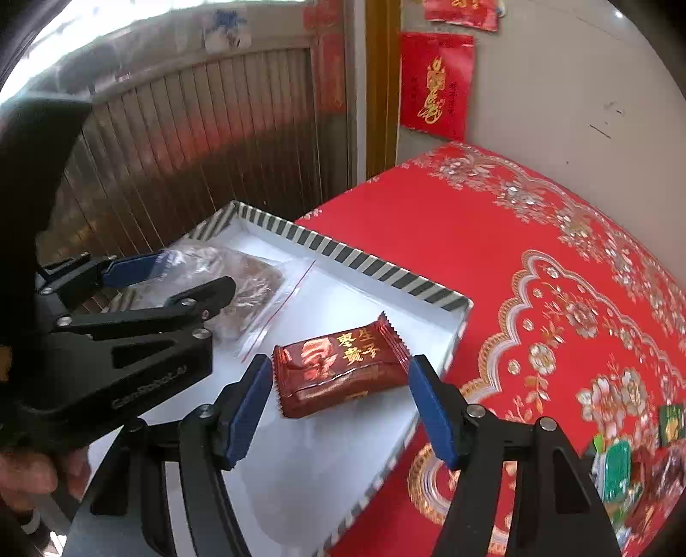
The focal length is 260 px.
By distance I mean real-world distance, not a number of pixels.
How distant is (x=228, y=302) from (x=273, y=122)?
390mm

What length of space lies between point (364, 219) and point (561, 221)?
30.2cm

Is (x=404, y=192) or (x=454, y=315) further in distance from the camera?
(x=404, y=192)

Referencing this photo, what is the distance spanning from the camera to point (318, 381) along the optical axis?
0.437ft

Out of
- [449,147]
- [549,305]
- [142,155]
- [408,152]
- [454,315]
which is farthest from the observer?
[408,152]

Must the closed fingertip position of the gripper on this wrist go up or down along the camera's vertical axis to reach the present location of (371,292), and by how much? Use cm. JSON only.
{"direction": "up", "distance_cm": 3.4}

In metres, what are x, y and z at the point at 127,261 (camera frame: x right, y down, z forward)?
(-0.137, -0.018, 0.129)

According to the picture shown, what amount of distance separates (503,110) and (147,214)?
2.192 ft

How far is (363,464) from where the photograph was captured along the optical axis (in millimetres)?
122

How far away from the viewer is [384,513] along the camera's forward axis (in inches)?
4.09

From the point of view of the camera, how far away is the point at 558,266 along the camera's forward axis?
0.219 m

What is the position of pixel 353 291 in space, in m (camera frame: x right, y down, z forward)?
(0.010, 0.001, 0.197)

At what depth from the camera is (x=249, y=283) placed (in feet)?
0.578

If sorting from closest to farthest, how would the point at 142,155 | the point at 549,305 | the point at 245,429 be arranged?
the point at 245,429
the point at 549,305
the point at 142,155

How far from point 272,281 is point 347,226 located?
0.107 meters

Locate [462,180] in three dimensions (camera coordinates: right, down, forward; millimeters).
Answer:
(179, -160, 333)

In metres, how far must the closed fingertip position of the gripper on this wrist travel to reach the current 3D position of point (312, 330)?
0.054

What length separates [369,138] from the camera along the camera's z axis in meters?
0.542

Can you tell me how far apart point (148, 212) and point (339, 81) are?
1.437ft

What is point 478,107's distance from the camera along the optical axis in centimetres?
39.7

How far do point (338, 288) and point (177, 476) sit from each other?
179 millimetres

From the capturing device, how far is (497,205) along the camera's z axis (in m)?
0.292

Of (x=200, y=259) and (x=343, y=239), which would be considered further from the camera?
(x=343, y=239)

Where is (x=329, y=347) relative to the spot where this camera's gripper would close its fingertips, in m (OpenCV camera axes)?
(-0.007, -0.004, 0.015)

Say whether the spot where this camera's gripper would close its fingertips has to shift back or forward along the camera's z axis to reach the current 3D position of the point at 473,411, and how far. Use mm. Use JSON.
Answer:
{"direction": "back", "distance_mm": 60}

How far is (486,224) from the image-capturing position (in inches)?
10.34

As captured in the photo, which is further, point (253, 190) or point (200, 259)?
point (253, 190)
